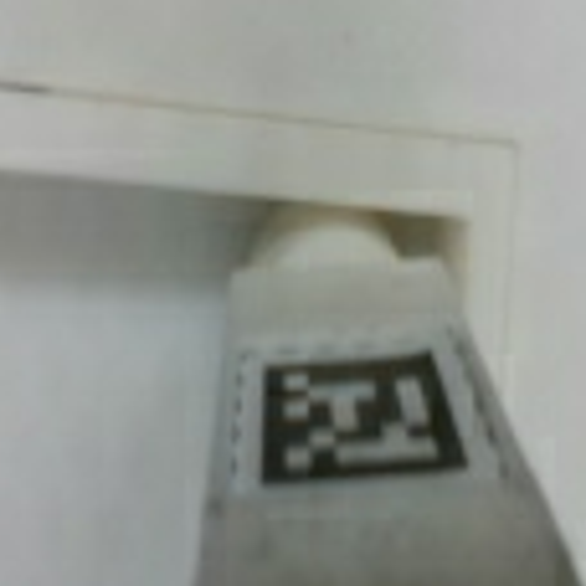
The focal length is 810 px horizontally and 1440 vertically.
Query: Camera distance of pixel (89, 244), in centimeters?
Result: 14.8 centimeters.
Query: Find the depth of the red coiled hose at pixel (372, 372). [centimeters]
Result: Can't see any red coiled hose.
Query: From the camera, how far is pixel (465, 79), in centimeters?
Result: 12.1 centimeters.
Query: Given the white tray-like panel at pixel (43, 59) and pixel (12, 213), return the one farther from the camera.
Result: Pixel (12, 213).
